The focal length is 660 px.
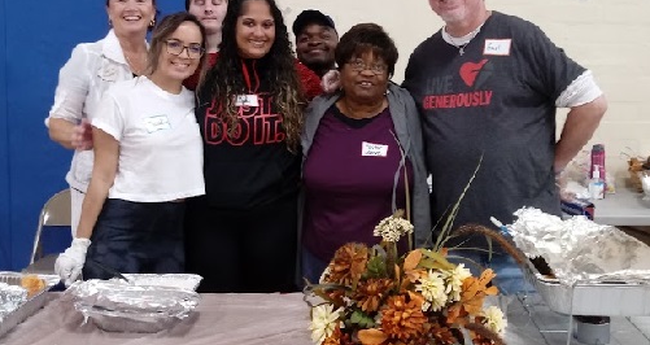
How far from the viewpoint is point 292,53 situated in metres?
2.21

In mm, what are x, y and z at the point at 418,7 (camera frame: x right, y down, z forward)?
(475, -840, 3334)

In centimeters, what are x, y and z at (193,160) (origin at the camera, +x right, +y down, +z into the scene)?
(-40, -4, 201)

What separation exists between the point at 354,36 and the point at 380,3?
1404 millimetres

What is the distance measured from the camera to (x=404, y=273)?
1163 millimetres

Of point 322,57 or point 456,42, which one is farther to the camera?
point 322,57

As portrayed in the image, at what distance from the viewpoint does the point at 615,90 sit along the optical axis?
11.0 ft

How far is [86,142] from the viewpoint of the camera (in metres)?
2.16

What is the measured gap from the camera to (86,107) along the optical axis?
239 cm

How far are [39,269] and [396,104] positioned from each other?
74.6 inches

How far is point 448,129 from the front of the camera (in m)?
1.95

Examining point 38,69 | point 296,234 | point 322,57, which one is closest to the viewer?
point 296,234

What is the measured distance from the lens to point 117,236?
6.45 feet

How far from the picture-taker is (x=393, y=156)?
6.56 ft

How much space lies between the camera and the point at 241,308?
164cm

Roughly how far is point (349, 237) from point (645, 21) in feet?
7.31

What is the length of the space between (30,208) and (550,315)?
2.73 metres

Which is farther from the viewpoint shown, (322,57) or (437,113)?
(322,57)

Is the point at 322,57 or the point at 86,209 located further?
the point at 322,57

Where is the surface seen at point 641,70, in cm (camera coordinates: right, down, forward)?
(162, -52, 335)

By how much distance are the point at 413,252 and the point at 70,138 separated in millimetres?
1492

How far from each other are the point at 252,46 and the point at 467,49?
0.67 metres

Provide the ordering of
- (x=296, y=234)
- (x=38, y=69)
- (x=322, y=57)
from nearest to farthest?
(x=296, y=234), (x=322, y=57), (x=38, y=69)
